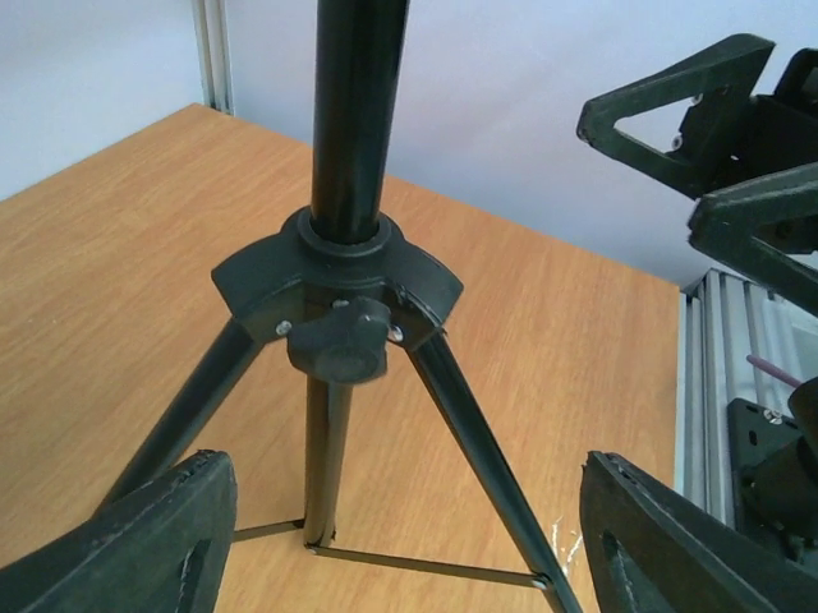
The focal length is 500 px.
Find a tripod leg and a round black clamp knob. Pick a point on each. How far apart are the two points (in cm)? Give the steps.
Tripod leg: pixel (231, 354), depth ≈ 14.2 cm
Round black clamp knob: pixel (339, 348), depth ≈ 11.9 cm
Offset across the image ≈ 3.4 cm
Depth offset = 14.2 − 11.9 = 2.3 cm
Total distance = √(offset across the image² + depth offset²) = √(3.4² + 2.3²) = 4.1 cm
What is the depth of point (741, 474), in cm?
41.2
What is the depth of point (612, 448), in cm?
42.5
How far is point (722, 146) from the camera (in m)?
0.213
